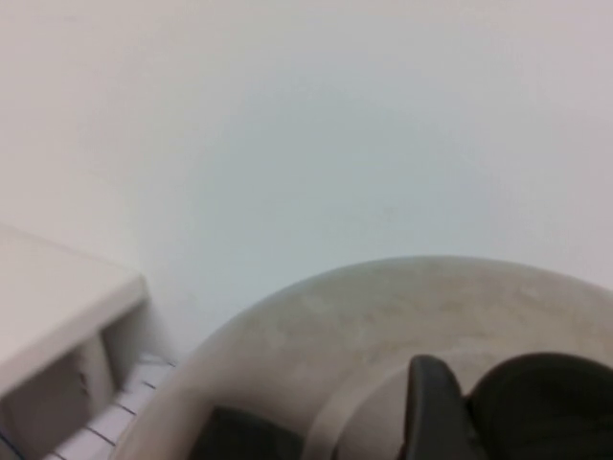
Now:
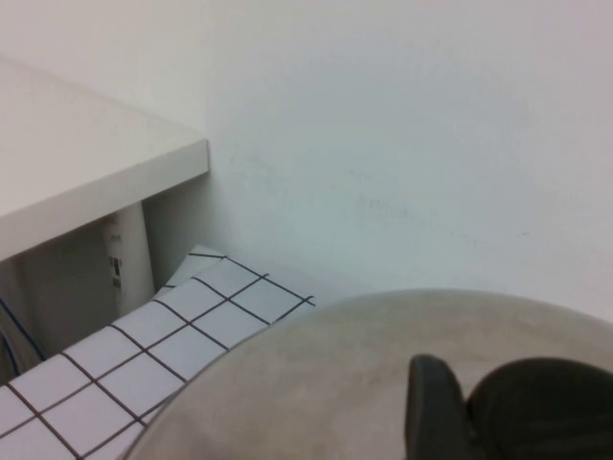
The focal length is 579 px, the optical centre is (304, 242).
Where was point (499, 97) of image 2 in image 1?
[319, 249]
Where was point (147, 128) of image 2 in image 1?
[97, 274]
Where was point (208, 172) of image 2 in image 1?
[145, 298]
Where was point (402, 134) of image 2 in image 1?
[271, 271]
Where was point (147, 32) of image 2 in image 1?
[91, 206]
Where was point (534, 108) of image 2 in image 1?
[339, 256]
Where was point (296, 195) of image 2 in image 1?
[211, 312]
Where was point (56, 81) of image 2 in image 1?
[22, 239]
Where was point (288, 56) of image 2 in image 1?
[192, 224]
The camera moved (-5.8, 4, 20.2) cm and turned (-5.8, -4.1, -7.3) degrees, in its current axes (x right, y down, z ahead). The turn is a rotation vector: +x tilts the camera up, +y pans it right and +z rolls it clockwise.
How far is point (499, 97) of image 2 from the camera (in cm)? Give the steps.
Match in image 1: (319, 249)
Lens distortion: small
Corrected for the turn = (319, 249) rotated by (5.8, 4.1, 7.3) degrees = (363, 195)
Disparity in x = 363 - 499 = -136 px
Pixels from centre = 363 - 304 = 59 px
Depth = (focal length * move right - pixels from centre * move ahead) / disparity = (579 * (-5.8) - 59 * 20.2) / (-136) = (-3358.2 - 1191.8) / (-136) = -4550 / (-136) = 33.5 cm
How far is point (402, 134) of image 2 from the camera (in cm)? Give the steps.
Match in image 1: (271, 271)
Lens distortion: small
Corrected for the turn = (271, 271) rotated by (5.8, 4.1, 7.3) degrees = (313, 211)
Disparity in x = 313 - 402 = -89 px
Pixels from centre = 313 - 304 = 9 px
Depth = (focal length * move right - pixels from centre * move ahead) / disparity = (579 * (-5.8) - 9 * 20.2) / (-89) = (-3358.2 - 181.8) / (-89) = -3540 / (-89) = 39.8 cm
